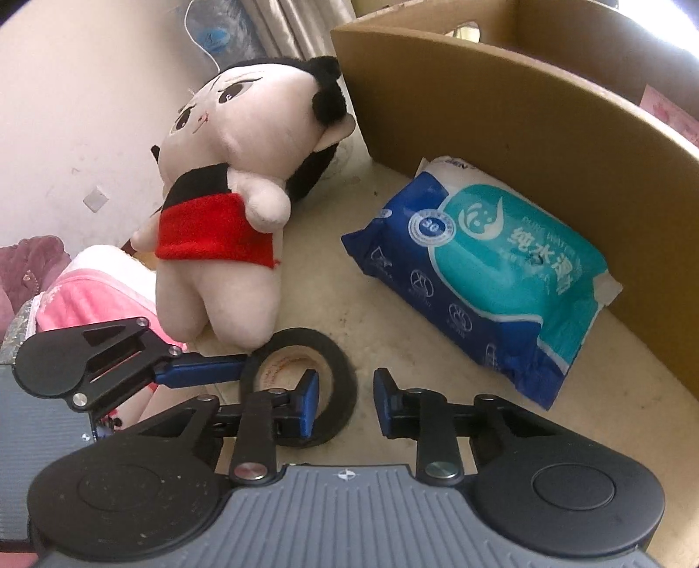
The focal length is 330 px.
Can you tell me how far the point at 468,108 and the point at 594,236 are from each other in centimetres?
9.1

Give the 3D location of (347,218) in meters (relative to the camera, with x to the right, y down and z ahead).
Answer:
(-0.005, -0.061, 0.236)

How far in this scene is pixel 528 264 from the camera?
0.389 ft

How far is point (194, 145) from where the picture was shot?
16.3cm

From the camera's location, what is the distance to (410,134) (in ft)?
0.64

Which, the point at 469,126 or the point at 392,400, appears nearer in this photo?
the point at 392,400

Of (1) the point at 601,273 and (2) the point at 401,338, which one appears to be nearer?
(1) the point at 601,273

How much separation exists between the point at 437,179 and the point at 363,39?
0.332ft

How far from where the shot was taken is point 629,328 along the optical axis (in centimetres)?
14.2

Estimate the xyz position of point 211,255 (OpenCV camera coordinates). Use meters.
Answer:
(-0.077, -0.024, 0.161)

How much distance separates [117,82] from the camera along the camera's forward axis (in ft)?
2.44

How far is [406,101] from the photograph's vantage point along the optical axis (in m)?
0.17

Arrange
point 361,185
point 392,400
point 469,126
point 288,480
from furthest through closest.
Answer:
point 361,185, point 469,126, point 392,400, point 288,480

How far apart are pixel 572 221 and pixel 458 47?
10.2 cm

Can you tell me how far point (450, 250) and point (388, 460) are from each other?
0.11 metres

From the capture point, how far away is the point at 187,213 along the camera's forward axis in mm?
161

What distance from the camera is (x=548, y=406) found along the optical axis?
0.381 ft

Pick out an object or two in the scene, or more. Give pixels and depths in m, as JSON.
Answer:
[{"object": "large open cardboard box", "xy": [524, 131], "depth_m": 0.121}, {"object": "doll", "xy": [236, 197], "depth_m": 0.162}, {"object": "roll", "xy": [337, 389], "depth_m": 0.166}]
